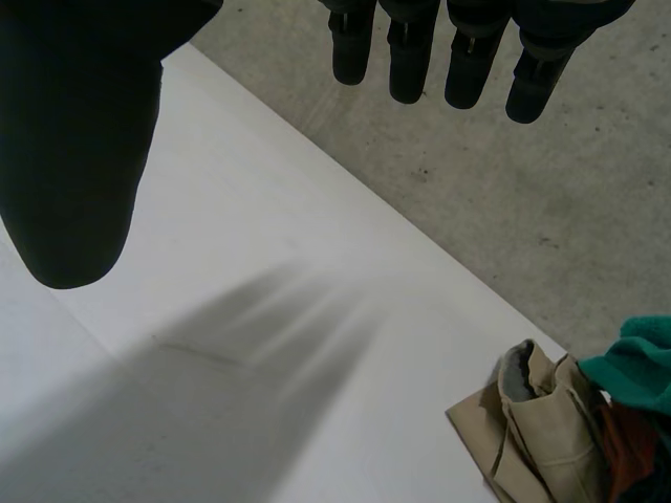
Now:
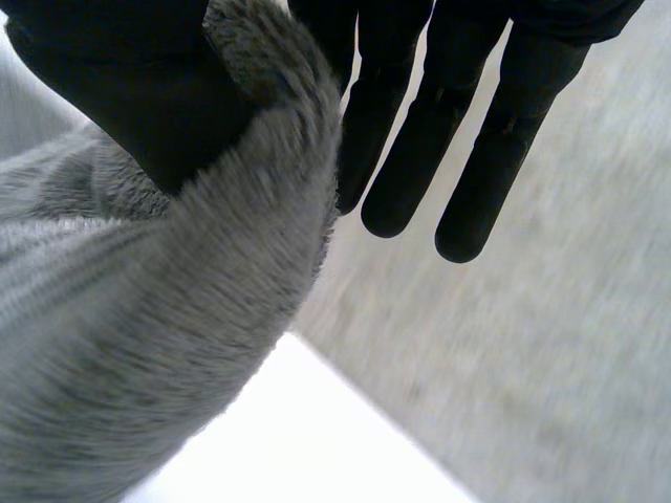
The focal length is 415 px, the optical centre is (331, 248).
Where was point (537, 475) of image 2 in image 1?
[538, 246]
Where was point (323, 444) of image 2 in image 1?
[336, 207]
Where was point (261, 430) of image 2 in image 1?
[273, 181]
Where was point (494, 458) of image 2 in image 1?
[498, 234]
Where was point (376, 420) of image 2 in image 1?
[380, 204]
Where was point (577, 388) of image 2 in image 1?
[594, 157]
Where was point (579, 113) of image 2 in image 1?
out of view
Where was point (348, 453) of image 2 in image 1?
[361, 218]
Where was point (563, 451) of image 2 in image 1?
[568, 221]
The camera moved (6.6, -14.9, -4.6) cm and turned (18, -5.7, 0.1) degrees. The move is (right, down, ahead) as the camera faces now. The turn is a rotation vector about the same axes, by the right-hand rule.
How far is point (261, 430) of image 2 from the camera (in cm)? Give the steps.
Match in image 1: (273, 181)
Lens distortion: small
Corrected for the turn = (273, 181) rotated by (-18, 5.7, -0.1) degrees = (315, 313)
Disparity in y = 313 − 430 = -117 px
Pixels from centre = 313 − 248 = 65 px
Depth = (focal length × move down − pixels from centre × move ahead) / disparity = (415 × (-14.9) − 65 × (-4.6)) / (-117) = (-6183.5 − (-299)) / (-117) = -5884.5 / (-117) = 50.3 cm
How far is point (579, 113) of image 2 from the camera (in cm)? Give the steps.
Match in image 1: out of view, so can't triangulate
Depth ≈ 59.8 cm
